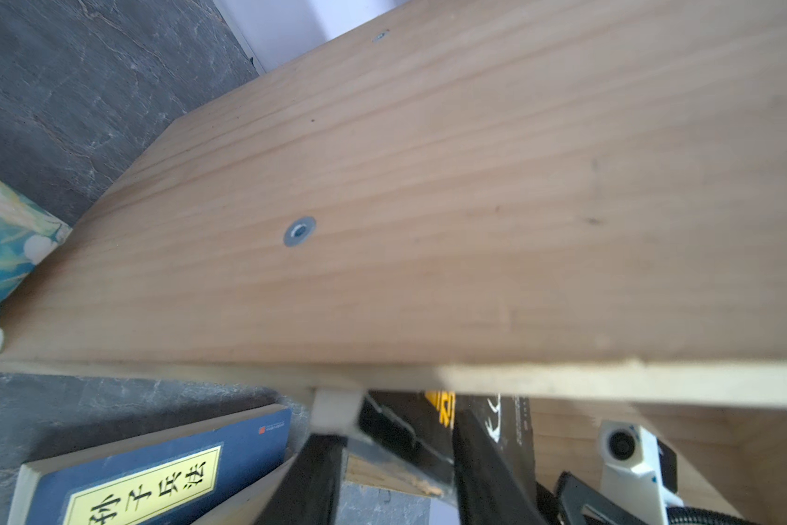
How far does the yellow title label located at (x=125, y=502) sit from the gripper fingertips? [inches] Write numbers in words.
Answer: eight inches
